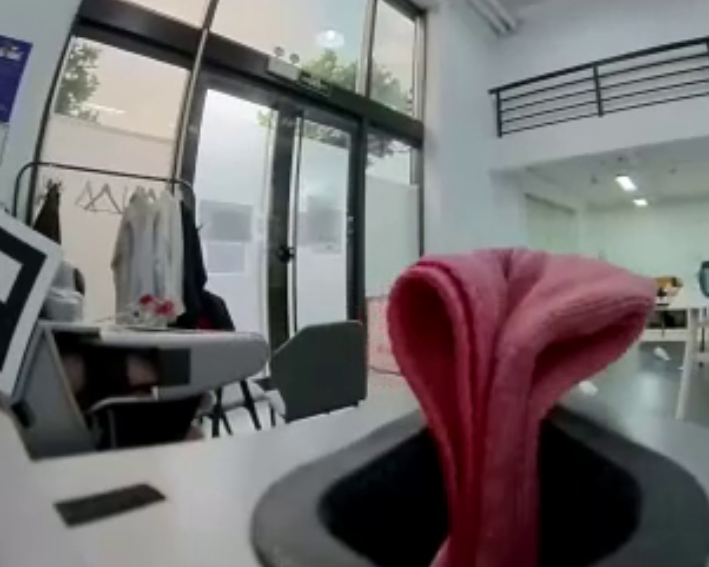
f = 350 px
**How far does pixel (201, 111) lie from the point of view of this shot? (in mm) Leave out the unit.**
2623

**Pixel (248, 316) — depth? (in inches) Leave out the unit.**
120.2

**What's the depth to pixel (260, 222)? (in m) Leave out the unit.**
3.049

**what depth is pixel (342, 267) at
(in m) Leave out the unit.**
3.556

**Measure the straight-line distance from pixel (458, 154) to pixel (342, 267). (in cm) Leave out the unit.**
198.0

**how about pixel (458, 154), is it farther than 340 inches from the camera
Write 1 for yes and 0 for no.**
0

